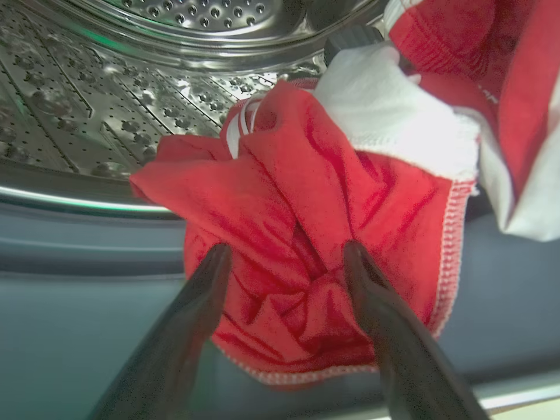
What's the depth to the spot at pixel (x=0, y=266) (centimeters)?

9.5 centimeters.

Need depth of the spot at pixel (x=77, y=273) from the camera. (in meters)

0.107 meters.

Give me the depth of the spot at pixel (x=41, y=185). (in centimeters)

11.8 centimeters.

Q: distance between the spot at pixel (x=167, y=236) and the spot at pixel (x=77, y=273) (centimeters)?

3.6 centimeters.

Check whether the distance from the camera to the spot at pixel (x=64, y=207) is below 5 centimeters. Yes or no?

No.

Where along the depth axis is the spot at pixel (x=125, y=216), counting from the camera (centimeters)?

12.5 centimeters.

